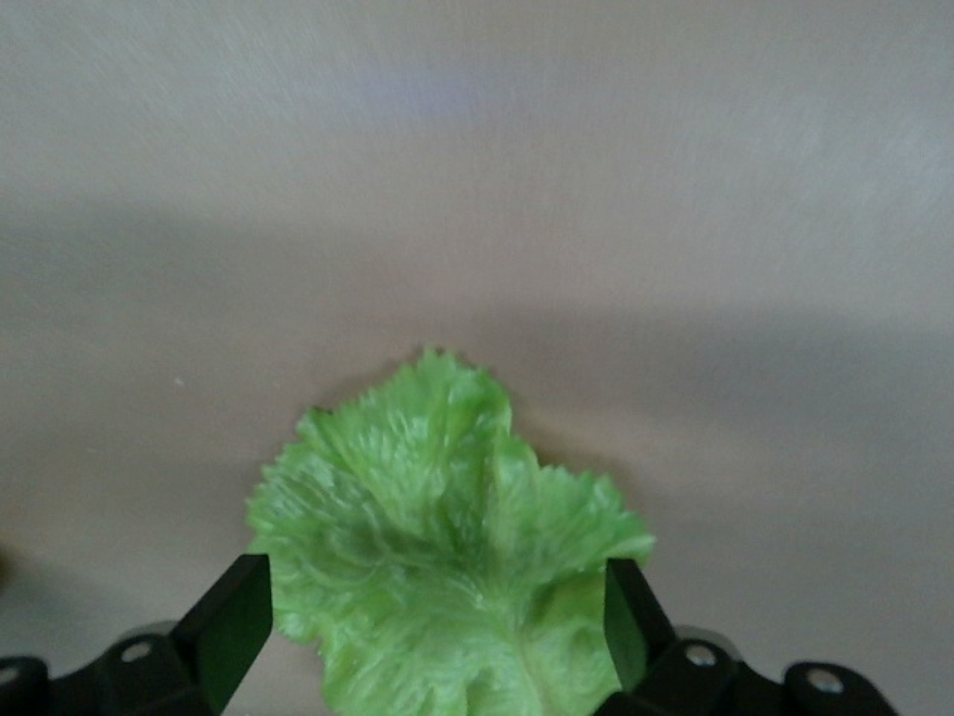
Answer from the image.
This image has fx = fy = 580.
**Question:** What is the forward (approach-axis) distance from the jaw tips to the leaf at <440, 560>?
**Answer:** 1.0 cm

